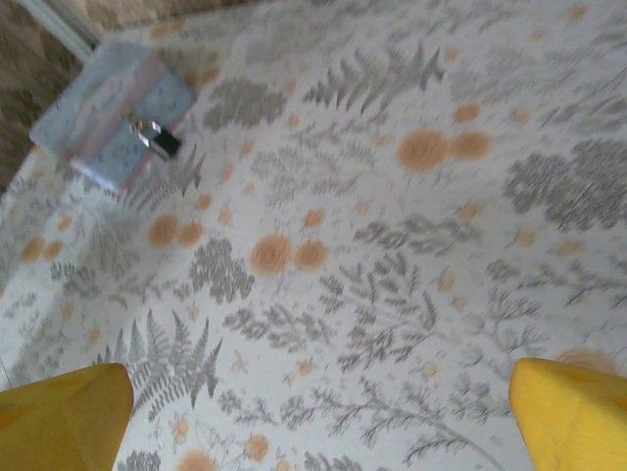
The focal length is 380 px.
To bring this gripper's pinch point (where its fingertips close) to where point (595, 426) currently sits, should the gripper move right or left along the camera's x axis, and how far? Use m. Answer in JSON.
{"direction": "right", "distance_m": 0.048}

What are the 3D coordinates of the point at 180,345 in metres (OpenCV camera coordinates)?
(-0.128, 0.104, 0.358)

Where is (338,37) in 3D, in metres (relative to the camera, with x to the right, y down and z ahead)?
(0.027, -0.244, 0.470)

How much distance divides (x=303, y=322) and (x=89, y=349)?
9.46 inches

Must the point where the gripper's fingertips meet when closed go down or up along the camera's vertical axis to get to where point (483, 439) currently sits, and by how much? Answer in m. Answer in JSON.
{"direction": "down", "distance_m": 0.097}

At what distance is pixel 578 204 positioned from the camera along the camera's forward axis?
288 mm

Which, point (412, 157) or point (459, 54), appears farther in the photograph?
point (459, 54)

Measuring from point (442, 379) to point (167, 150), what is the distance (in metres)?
0.40

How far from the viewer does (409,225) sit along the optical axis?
1.083 ft

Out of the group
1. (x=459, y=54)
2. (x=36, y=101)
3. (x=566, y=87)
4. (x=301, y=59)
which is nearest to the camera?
(x=566, y=87)

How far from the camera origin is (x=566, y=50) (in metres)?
0.35

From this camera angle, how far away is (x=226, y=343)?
0.34 m

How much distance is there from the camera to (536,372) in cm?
8.3

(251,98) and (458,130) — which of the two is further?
(251,98)

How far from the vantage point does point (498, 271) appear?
288 millimetres

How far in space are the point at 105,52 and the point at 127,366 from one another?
1.345 feet

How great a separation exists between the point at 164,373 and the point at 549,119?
0.41 meters

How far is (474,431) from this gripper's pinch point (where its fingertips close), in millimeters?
210

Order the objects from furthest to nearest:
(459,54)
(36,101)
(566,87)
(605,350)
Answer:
(36,101) → (459,54) → (566,87) → (605,350)

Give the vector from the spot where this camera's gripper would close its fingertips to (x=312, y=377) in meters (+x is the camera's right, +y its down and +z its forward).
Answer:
(-0.005, 0.077, 0.209)

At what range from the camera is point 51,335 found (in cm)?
42.4

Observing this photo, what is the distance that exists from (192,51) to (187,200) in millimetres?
279

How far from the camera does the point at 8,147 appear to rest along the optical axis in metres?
0.66

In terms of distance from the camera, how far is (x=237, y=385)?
12.68 inches

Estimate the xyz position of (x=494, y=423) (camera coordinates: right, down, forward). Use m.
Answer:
(0.116, 0.123, 0.248)

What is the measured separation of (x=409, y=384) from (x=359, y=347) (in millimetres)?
46

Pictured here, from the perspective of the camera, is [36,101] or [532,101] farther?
[36,101]
